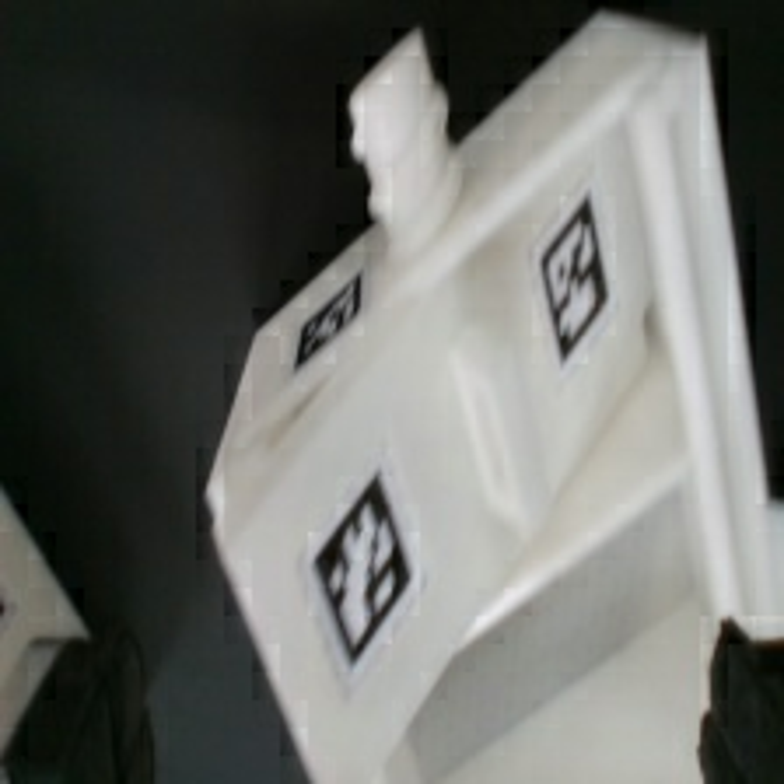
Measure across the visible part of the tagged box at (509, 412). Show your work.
Physical size ≈ 13.2 cm
Edges: (222, 444), (755, 385)
Size in the image = √((755 − 222)² + (444 − 385)²) = 536 px
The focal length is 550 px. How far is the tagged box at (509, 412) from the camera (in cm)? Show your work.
Depth = focal length × physical size ÷ size in the image = 550 × 13.2 ÷ 536 = 13.5 cm
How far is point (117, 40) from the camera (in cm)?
16.3
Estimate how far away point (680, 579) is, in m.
0.210
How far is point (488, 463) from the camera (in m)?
0.143
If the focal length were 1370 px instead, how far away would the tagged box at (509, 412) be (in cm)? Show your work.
Depth = focal length × physical size ÷ size in the image = 1370 × 13.2 ÷ 536 = 33.7 cm
